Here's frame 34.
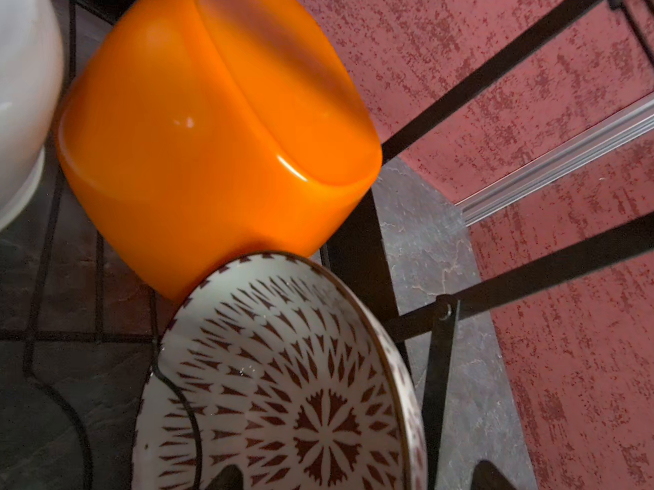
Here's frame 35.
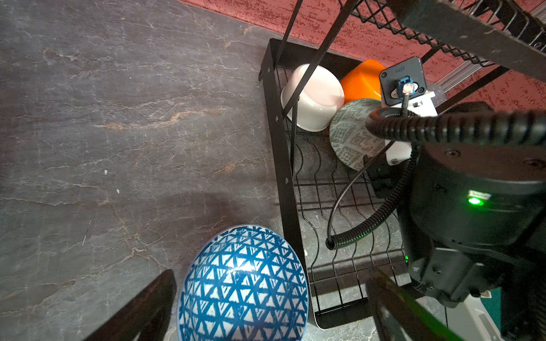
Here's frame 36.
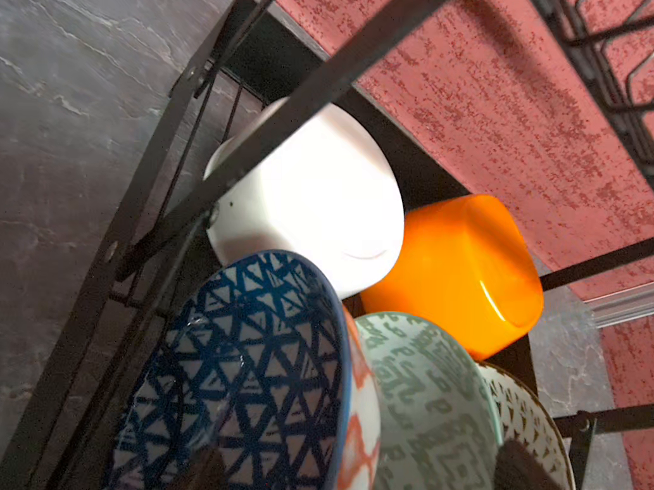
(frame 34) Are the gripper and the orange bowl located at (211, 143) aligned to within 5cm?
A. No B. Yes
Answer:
A.
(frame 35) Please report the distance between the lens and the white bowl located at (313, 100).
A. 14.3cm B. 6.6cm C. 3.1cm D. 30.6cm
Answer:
D.
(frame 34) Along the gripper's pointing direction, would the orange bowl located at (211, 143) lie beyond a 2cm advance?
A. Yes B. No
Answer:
A.
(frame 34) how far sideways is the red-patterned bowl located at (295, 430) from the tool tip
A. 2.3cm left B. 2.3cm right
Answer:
A.
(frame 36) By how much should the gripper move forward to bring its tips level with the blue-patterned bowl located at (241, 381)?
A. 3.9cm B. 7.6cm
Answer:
B.
